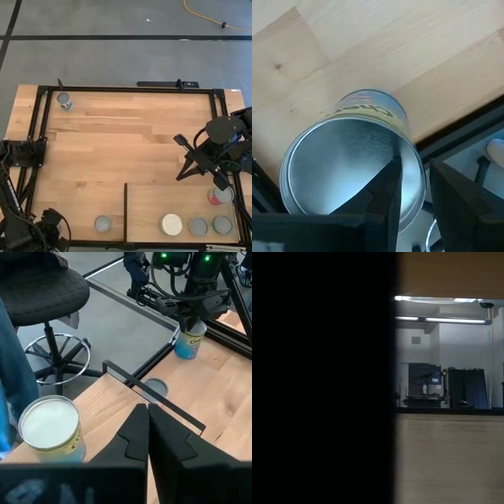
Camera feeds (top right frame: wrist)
What's the horizontal offset of the can at pixel (349, 164) from the tool tip in this view (cm)? Format: JSON Count right as positive. -> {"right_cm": -3.0}
